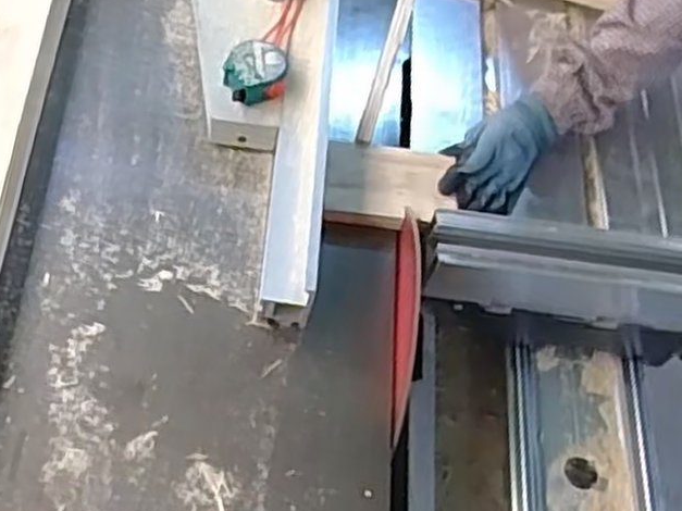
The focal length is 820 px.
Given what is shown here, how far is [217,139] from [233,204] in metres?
0.081

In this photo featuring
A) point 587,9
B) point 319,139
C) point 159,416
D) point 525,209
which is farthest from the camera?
point 587,9

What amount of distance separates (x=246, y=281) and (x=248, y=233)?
0.057 meters

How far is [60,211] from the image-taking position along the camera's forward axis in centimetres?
81.0

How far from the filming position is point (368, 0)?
1.023m

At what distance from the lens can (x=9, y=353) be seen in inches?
28.71

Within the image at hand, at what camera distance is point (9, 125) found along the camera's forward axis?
0.805 meters

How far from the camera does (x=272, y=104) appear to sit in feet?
2.847

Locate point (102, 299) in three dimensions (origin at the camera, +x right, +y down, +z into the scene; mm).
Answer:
(-231, 42, 776)

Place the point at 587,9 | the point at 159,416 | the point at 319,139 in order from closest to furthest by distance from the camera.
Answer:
the point at 159,416, the point at 319,139, the point at 587,9

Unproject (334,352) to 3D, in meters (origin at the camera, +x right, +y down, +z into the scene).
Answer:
(-0.008, 0.094, 0.795)

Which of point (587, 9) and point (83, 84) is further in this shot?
point (587, 9)

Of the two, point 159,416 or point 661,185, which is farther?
point 661,185

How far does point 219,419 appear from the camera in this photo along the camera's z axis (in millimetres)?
738

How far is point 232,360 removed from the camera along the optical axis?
769 millimetres

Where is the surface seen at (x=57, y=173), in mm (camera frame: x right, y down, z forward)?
(-296, -86, 832)

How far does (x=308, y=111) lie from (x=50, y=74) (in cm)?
28.3

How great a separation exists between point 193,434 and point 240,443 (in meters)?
0.044

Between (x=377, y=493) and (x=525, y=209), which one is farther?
(x=525, y=209)

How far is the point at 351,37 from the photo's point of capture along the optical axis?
997 millimetres

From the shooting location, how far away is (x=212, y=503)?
699mm

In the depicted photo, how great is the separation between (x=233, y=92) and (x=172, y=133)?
0.286 ft

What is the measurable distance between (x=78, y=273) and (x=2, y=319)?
0.085 meters
